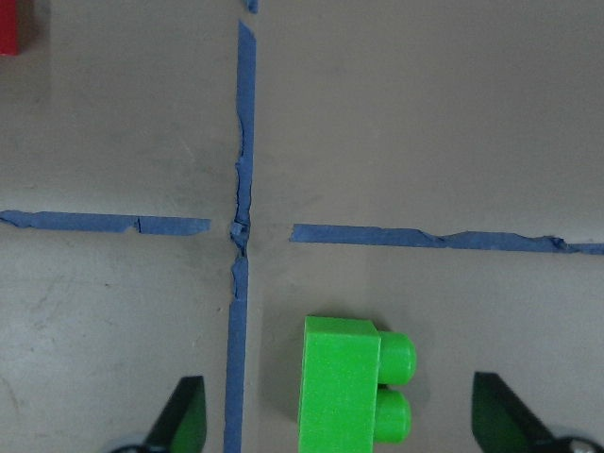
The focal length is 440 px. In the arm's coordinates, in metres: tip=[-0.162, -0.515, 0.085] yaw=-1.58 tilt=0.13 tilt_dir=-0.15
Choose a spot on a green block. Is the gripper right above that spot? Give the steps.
Green block: pixel (346, 414)
Where the gripper would land: (326, 345)
Offset right in the image ≈ 0.009 m
Offset up in the image ≈ -0.035 m
Image right, in the arm's axes = (cos(yaw), sin(yaw)) = (cos(-1.58), sin(-1.58)) = (-0.009, -1.000)
Image up, in the arm's axes = (-sin(yaw), cos(yaw)) = (1.000, -0.009)
Move = offset right × image right + offset up × image up = 0.009 × (-0.009, -1.000) + (-0.035) × (1.000, -0.009) = (-0.035, -0.009) m
Target = tip + move = (-0.162, -0.515) + (-0.035, -0.009) = (-0.197, -0.524) m
Distance to move = √((-0.035)² + (-0.009)²) = 0.036 m
Lined up (within 0.02 m)? 0.036 ≥ 0.02, so no
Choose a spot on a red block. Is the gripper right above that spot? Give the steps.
Red block: pixel (9, 47)
Where the gripper would land: (326, 345)
Offset right in the image ≈ -0.165 m
Offset up in the image ≈ 0.158 m
Image right, in the arm's axes = (cos(yaw), sin(yaw)) = (cos(-1.58), sin(-1.58)) = (-0.009, -1.000)
Image up, in the arm's axes = (-sin(yaw), cos(yaw)) = (1.000, -0.009)
Move = offset right × image right + offset up × image up = -0.165 × (-0.009, -1.000) + 0.158 × (1.000, -0.009) = (0.159, 0.164) m
Target = tip + move = (-0.162, -0.515) + (0.159, 0.164) = (-0.003, -0.351) m
Distance to move = √(0.159² + 0.164²) = 0.228 m
Lined up (within 0.02 m)? 0.228 ≥ 0.02, so no
